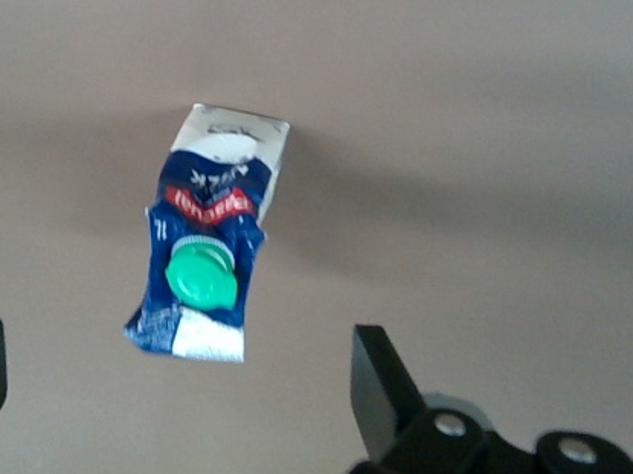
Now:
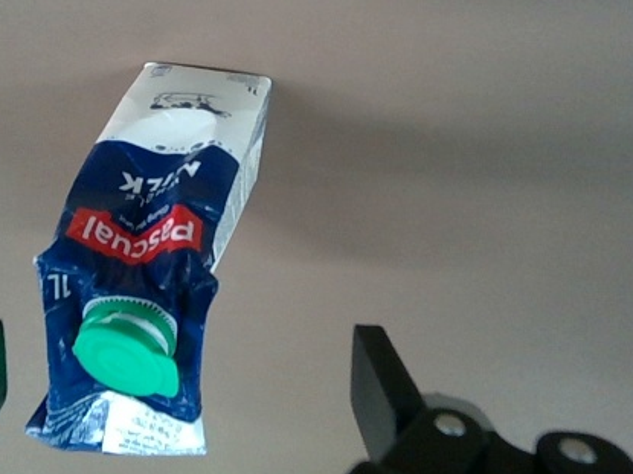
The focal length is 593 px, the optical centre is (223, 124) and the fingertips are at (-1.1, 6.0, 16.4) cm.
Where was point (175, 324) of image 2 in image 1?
[234, 260]
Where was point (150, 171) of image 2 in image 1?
[210, 172]
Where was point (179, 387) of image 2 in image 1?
[235, 301]
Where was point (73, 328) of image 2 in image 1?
[166, 259]
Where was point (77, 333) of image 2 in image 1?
[169, 260]
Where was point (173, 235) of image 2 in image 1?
[234, 204]
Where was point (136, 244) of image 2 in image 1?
[205, 212]
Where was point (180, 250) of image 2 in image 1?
[240, 214]
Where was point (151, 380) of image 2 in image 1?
[217, 294]
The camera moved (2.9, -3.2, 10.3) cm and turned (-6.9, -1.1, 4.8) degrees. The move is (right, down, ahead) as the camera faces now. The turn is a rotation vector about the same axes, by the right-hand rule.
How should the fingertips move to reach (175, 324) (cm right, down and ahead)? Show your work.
Same point in image 1: (234, 260)
Lens distortion: small
Corrected for the turn = (234, 260) rotated by (6.9, 1.1, -4.8) degrees = (253, 185)
Disparity in y = 185 - 324 = -139 px
Pixels from centre = 185 - 124 = 61 px
Depth = (focal length * move down - pixels from centre * move ahead) / disparity = (593 * (-3.2) - 61 * 10.3) / (-139) = (-1897.6 - 628.3) / (-139) = -2525.9 / (-139) = 18.2 cm
Right of the camera = (x - centre x) * depth / focal length = (175 - 223) * 18.2 / 593 = -1.5 cm
Down from the camera = (y - centre y) * depth / focal length = (324 - 124) * 18.2 / 593 = 6.1 cm
Offset = (right, down, depth) - fingertips = (-1.5, 6.1, 18.2) - (-1.1, 6.0, 16.4) = (-0.4, 0.1, 1.8) cm
If I closed now, would that point be between the fingertips? no
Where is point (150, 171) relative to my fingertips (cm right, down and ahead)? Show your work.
Same point in image 1: (210, 172)
Lens distortion: small
Corrected for the turn = (210, 172) rotated by (6.9, 1.1, -4.8) degrees = (222, 101)
Disparity in x = 222 - 150 = 72 px
Pixels from centre = 222 - 223 = -1 px
Depth = (focal length * move right - pixels from centre * move ahead) / disparity = (593 * 2.9 - (-1) * 10.3) / 72 = (1719.7 - (-10.3)) / 72 = 1730 / 72 = 24.0 cm
Right of the camera = (x - centre x) * depth / focal length = (150 - 223) * 24.0 / 593 = -3.0 cm
Down from the camera = (y - centre y) * depth / focal length = (171 - 124) * 24.0 / 593 = 1.9 cm
Offset = (right, down, depth) - fingertips = (-3.0, 1.9, 24.0) - (-1.1, 6.0, 16.4) = (-1.9, -4.1, 7.6) cm
If I closed now, would that point be between the fingertips? no
